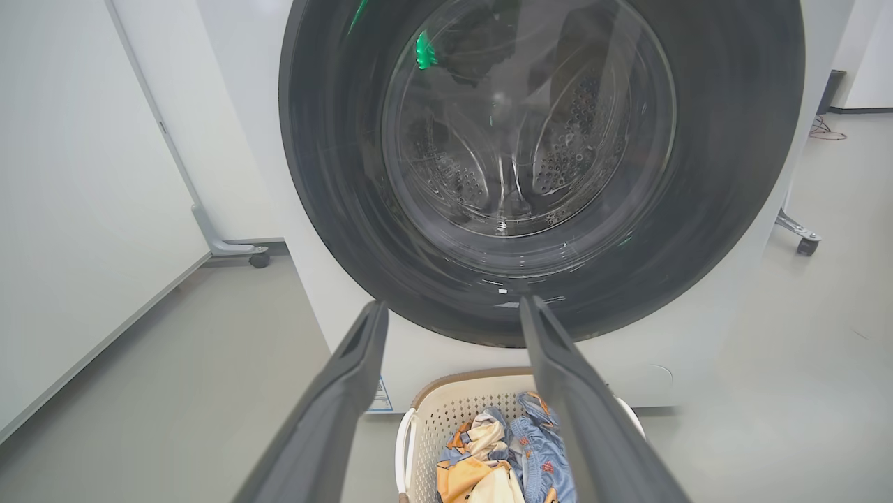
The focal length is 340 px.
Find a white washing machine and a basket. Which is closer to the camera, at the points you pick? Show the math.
White washing machine: at (544, 145), depth ≈ 38.9 cm
Basket: at (454, 399), depth ≈ 51.0 cm
Comparison: 38.9 < 51.0
Answer: white washing machine
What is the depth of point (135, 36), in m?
0.82
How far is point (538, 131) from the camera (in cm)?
38.1
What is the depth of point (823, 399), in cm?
56.1
